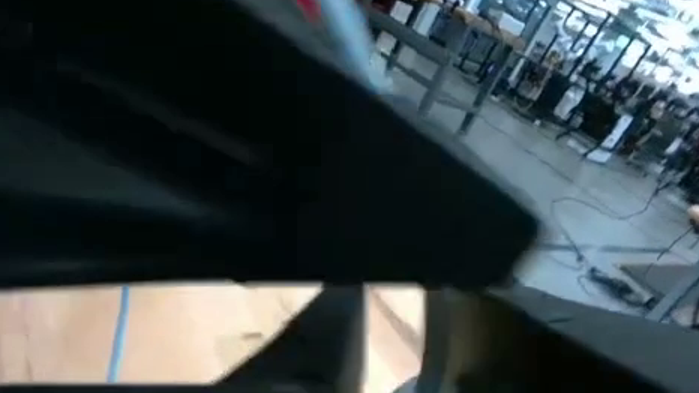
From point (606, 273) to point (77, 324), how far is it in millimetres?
3082

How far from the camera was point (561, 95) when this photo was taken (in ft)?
15.96

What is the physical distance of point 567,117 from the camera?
489.6cm

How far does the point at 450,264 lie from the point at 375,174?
0.02 m

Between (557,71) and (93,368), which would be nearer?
(93,368)

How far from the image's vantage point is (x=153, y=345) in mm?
303

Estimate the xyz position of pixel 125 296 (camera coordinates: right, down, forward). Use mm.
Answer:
(-152, 68, 328)

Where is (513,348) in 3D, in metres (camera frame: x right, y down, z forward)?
(0.023, 0.022, 0.069)

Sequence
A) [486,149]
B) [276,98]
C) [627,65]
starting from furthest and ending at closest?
[627,65] → [486,149] → [276,98]

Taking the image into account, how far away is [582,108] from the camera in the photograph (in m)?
4.83

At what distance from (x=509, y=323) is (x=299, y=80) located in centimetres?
4.7

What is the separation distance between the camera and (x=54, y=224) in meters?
0.06

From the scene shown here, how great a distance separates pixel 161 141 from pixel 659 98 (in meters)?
5.40

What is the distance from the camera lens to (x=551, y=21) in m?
4.69

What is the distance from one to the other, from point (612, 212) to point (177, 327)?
428.4cm

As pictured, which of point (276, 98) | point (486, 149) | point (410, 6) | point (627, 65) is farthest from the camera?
point (627, 65)

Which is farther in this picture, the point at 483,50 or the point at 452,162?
the point at 483,50

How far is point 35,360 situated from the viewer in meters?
0.26

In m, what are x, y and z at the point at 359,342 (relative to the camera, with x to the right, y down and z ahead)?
(0.002, 0.025, 0.082)

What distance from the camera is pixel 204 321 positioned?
1.110 feet

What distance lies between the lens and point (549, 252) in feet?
9.20

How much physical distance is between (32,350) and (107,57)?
28.2 cm

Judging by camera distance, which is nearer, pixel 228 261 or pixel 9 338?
pixel 228 261
